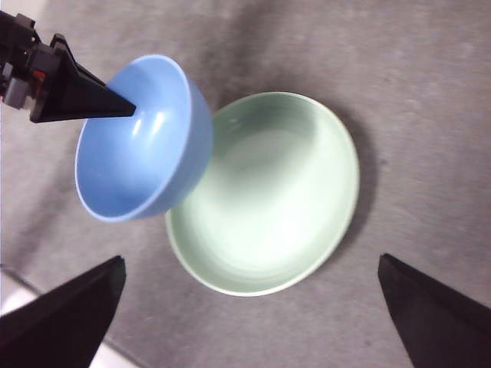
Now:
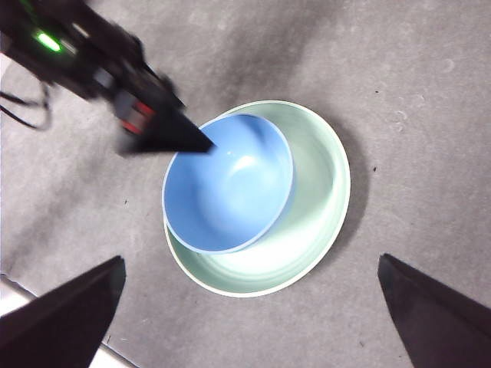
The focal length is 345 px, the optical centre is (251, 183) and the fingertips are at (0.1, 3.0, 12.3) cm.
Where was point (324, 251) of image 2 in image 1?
[330, 249]
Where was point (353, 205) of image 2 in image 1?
[360, 200]
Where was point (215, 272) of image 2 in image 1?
[219, 270]
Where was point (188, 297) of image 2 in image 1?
[192, 295]
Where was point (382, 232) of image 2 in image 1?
[391, 229]
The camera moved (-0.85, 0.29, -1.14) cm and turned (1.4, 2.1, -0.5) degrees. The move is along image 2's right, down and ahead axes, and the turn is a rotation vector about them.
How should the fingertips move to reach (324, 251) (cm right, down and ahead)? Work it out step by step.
In image 1: (330, 249)
Lens distortion: small
With the camera's turn undone = (330, 249) rotated by (-1.4, -2.1, 0.5) degrees = (317, 258)
Disparity in x = 317 − 324 = -7 px, too small to triangulate
Depth by eye ≈ 28.7 cm
Right of the camera = (x − centre x) × depth / focal length = (324 − 251) × 28.7 / 345 = 6.1 cm
Down from the camera = (y − centre y) × depth / focal length = (251 − 183) × 28.7 / 345 = 5.7 cm
Offset = (right, down, depth) − fingertips = (6.1, 5.7, 28.7) − (0.1, 3.0, 12.3) = (6.0, 2.7, 16.4) cm
Between the fingers? no
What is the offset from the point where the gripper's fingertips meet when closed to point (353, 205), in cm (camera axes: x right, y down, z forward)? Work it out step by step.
In image 1: (360, 200)
Lens distortion: small
With the camera's turn undone = (360, 200) rotated by (-1.4, -2.1, 0.5) degrees = (346, 209)
Disparity in x = 346 − 353 = -7 px, too small to triangulate
Depth by eye ≈ 31.7 cm
Right of the camera = (x − centre x) × depth / focal length = (353 − 251) × 31.7 / 345 = 9.4 cm
Down from the camera = (y − centre y) × depth / focal length = (205 − 183) × 31.7 / 345 = 2.0 cm
Offset = (right, down, depth) − fingertips = (9.4, 2.0, 31.7) − (0.1, 3.0, 12.3) = (9.3, -1.0, 19.4) cm
Between the fingers? no
